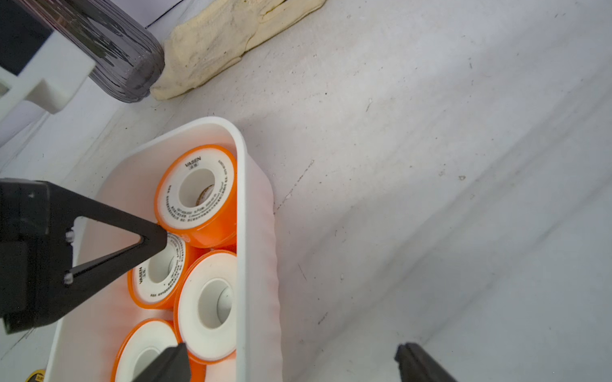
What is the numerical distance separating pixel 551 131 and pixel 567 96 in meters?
0.024

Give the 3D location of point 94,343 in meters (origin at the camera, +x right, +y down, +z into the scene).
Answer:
(-0.164, 0.110, 0.194)

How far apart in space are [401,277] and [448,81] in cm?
14.0

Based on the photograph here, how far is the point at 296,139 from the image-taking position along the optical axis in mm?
250

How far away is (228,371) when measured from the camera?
0.617 feet

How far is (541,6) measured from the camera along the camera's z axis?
0.684ft

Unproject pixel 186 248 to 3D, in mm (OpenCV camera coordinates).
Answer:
(-96, 44, 211)

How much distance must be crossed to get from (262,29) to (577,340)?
1.162 ft

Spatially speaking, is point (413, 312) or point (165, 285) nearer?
point (413, 312)

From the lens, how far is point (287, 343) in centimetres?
18.3

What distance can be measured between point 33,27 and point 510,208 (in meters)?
0.264

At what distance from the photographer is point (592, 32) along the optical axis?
0.188 metres

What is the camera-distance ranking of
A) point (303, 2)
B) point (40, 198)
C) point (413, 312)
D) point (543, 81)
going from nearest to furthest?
point (40, 198) → point (413, 312) → point (543, 81) → point (303, 2)

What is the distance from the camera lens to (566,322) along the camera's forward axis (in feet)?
0.456

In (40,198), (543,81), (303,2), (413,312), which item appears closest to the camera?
(40,198)

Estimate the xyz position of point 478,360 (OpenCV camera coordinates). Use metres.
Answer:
(0.090, 0.083, 0.145)

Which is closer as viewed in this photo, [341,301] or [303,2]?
[341,301]

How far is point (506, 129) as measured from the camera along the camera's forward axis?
185 millimetres

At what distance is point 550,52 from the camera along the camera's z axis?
194 mm

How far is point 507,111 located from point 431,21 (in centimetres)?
10.2

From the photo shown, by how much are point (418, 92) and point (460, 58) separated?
3.6 centimetres

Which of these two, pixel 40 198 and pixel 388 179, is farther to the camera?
pixel 388 179

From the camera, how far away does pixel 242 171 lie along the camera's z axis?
168 millimetres
